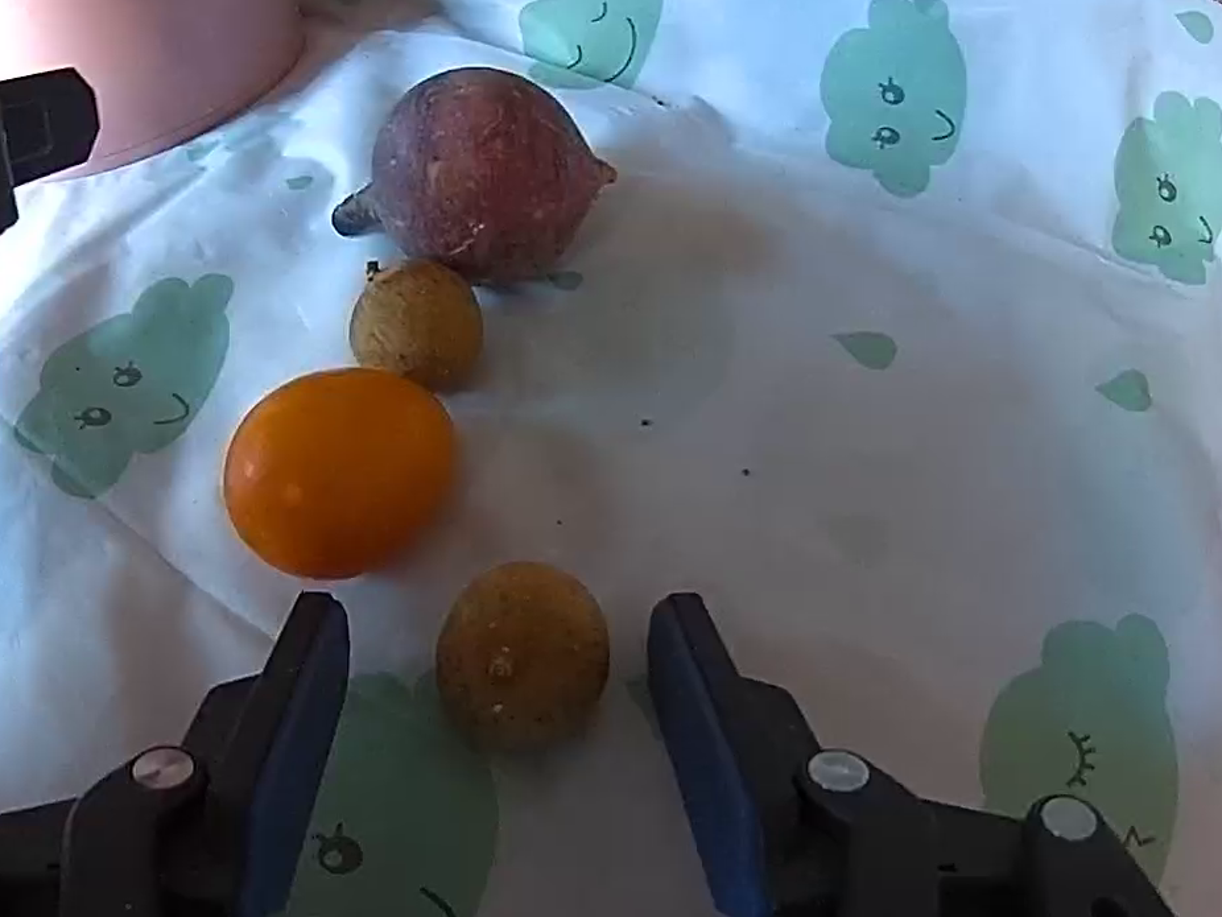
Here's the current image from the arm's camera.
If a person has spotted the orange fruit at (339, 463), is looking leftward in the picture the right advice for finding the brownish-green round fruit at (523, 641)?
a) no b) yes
a
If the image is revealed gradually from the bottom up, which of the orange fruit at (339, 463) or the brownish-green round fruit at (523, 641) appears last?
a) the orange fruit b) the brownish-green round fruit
a
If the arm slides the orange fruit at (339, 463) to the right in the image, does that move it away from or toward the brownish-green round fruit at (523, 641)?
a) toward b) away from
a
